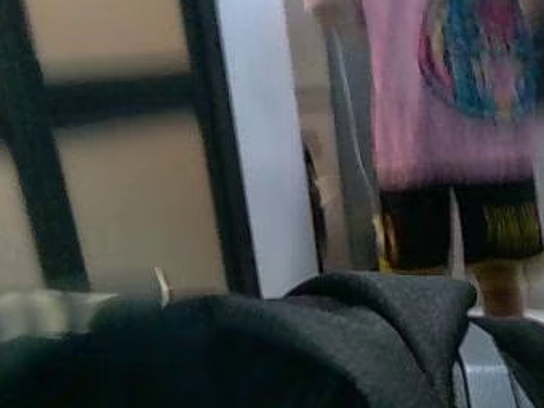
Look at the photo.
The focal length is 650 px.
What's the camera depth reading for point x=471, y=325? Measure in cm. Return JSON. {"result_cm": 9.4}
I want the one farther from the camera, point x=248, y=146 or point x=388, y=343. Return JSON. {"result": "point x=248, y=146"}
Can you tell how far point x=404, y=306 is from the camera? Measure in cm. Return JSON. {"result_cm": 9.0}
